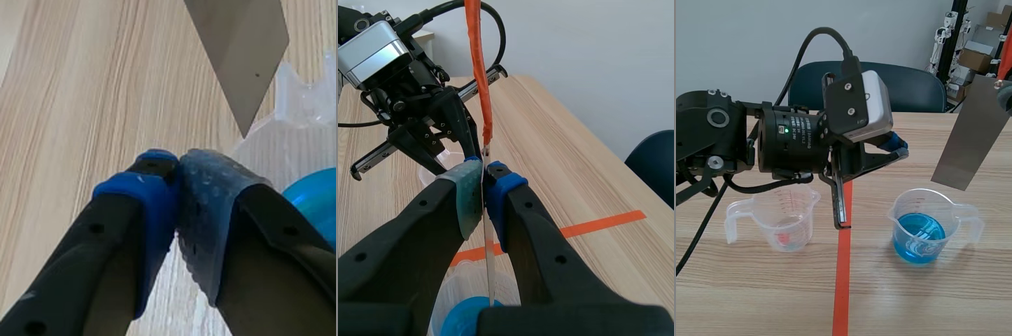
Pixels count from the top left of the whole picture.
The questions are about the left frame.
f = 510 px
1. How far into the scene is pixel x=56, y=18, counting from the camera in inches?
Roughly 20.7 inches
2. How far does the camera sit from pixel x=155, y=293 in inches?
Roughly 12.6 inches
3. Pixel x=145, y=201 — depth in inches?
Roughly 4.2 inches
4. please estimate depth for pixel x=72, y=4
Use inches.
Roughly 20.7 inches
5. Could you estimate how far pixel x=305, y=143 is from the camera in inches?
Roughly 9.9 inches
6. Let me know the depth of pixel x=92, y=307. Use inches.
Roughly 2.9 inches
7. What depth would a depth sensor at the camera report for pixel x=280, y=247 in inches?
Roughly 3.5 inches
